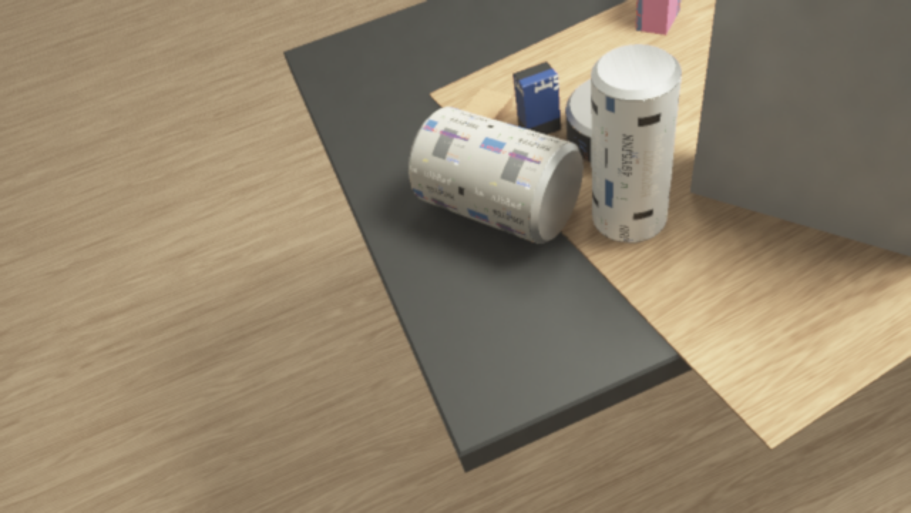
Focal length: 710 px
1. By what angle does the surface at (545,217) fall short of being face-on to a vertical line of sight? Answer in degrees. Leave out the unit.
90
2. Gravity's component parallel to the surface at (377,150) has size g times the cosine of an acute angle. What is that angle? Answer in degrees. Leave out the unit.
90
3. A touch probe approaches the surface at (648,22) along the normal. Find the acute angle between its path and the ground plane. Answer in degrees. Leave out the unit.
0
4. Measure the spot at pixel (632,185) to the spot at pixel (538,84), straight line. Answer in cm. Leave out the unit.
13.9
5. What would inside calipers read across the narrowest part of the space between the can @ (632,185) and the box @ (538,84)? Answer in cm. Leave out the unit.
8.9
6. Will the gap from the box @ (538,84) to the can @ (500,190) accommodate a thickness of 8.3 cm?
no
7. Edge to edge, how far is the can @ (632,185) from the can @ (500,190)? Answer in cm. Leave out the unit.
1.1
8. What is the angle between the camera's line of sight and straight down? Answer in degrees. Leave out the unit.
41
